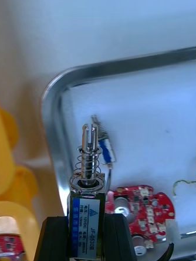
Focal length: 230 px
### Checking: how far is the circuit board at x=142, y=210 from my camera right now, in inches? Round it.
approximately 11 in

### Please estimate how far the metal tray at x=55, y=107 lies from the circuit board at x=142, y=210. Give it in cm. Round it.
approximately 16 cm

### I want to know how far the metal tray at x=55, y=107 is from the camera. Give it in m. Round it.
approximately 0.20 m

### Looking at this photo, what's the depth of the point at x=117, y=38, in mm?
approximately 208 mm

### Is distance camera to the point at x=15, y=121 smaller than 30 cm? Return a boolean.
true

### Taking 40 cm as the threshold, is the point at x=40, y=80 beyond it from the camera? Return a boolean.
false

